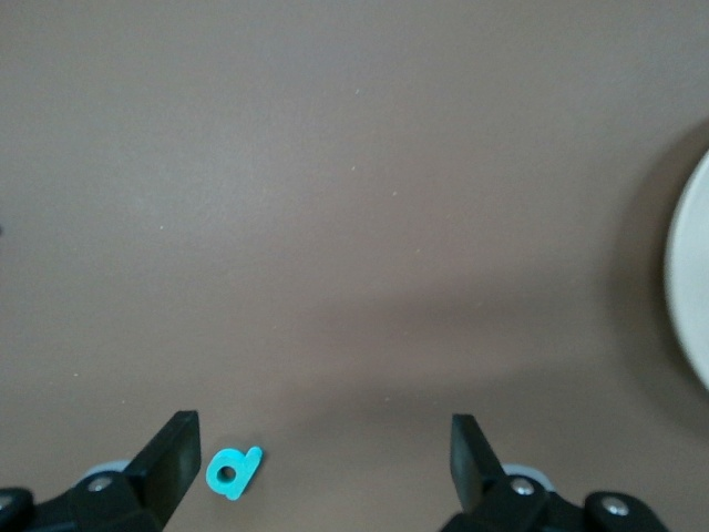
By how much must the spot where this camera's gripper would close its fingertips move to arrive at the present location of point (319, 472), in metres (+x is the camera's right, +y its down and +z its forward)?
(-0.011, 0.061, 0.088)

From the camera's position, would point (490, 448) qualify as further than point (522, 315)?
No

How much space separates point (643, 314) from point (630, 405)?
0.05 m

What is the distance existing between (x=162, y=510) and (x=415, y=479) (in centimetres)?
16.8

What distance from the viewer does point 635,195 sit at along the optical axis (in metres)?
0.23

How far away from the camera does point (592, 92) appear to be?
231mm

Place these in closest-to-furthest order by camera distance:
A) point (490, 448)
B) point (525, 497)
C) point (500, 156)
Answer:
point (525, 497), point (490, 448), point (500, 156)

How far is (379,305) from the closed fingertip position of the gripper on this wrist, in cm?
9.2

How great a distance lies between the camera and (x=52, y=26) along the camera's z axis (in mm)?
238

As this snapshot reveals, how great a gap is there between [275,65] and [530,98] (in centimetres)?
14.1

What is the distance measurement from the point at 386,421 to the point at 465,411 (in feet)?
0.15

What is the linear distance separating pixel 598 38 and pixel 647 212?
0.10 meters

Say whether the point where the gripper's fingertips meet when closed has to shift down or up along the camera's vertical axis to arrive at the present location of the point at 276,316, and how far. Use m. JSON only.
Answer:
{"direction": "up", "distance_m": 0.032}

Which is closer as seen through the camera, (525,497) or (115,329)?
(525,497)

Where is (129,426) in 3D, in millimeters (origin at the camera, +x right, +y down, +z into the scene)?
(-136, 94, 253)

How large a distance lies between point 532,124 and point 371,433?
0.20 m

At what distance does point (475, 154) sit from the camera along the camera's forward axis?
236mm

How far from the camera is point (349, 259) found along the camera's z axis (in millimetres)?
242

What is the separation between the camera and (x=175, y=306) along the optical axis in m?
0.25

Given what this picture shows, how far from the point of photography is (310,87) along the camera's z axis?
23.6cm

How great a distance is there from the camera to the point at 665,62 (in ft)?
0.75

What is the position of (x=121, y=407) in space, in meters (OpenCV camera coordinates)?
(-0.140, 0.083, 0.252)

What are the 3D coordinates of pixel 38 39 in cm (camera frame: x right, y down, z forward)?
(-17.9, -12.8, 23.9)

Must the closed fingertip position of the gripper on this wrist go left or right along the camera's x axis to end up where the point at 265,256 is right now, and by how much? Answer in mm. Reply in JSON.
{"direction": "left", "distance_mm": 41}

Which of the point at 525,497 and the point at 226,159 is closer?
the point at 525,497

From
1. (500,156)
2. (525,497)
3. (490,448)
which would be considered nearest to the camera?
(525,497)

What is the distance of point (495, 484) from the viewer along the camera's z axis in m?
0.11
